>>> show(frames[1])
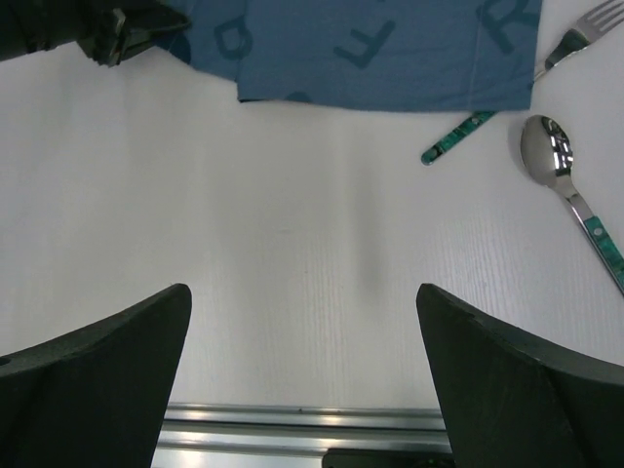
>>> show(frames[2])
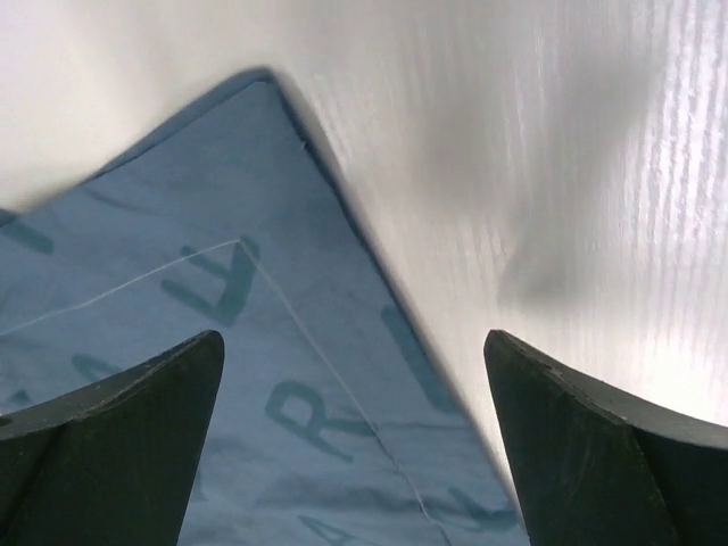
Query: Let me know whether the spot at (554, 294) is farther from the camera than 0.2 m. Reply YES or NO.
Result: NO
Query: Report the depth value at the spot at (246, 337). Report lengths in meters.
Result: Roughly 0.216 m.
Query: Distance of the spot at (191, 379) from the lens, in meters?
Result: Roughly 0.121 m.
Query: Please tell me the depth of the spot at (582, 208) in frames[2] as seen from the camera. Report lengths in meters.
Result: Around 0.132 m.
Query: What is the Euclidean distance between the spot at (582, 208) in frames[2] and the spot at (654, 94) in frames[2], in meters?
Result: That's roughly 0.034 m.
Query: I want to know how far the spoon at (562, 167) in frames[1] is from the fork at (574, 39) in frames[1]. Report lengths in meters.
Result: approx 0.113 m
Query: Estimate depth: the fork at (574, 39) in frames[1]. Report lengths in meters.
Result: Somewhere near 0.324 m.
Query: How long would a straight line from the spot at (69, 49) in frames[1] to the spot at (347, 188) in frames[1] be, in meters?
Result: roughly 0.371 m
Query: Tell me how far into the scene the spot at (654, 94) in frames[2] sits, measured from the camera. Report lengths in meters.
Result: Roughly 0.111 m from the viewpoint.
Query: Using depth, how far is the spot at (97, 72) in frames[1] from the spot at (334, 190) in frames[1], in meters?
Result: Best guess: 0.311 m.
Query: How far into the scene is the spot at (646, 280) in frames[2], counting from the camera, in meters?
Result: 0.137 m, roughly.
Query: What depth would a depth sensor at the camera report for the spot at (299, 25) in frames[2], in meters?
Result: The spot at (299, 25) in frames[2] sits about 0.130 m away.
